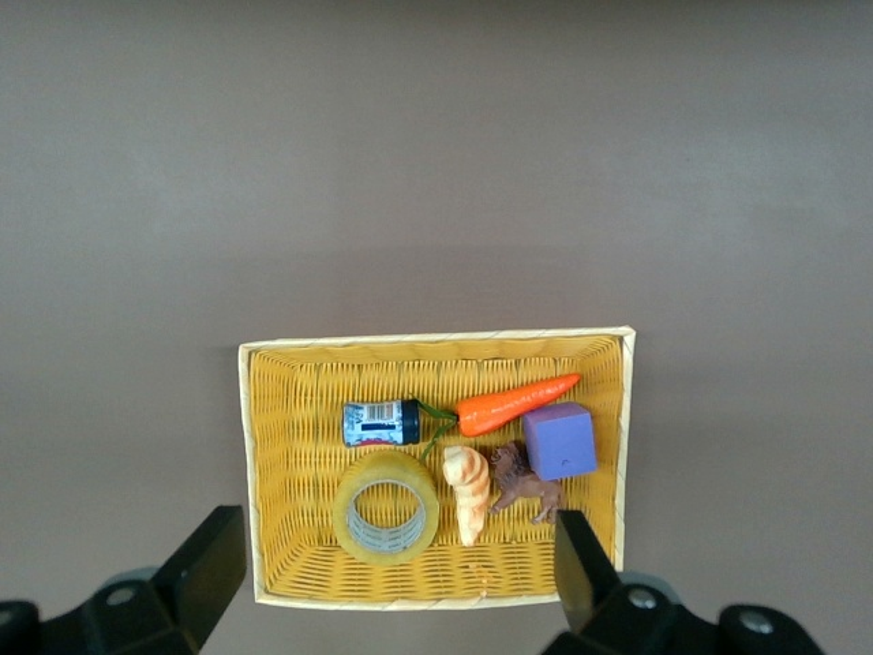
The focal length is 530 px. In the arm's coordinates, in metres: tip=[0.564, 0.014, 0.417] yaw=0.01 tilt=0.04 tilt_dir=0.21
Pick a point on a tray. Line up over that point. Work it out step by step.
Tray: pixel (437, 339)
Where the gripper would land: (409, 350)
Offset right in the image: about 0.027 m
Offset up in the image: about 0.013 m
Image right, in the arm's axes = (cos(yaw), sin(yaw)) = (cos(0.01), sin(0.01)) = (1.000, 0.010)
Image up, in the arm's axes = (-sin(yaw), cos(yaw)) = (-0.010, 1.000)
Move = offset right * image right + offset up * image up = 0.027 * (1.000, 0.010) + 0.013 * (-0.010, 1.000) = (0.027, 0.013) m
New position = tip + move = (0.564, 0.014) + (0.027, 0.013) = (0.591, 0.027) m
Distance to move = sqrt(0.027^2 + 0.013^2) = 0.030 m
Already lined up (within 0.02 m)? 0.030 >= 0.02, so no
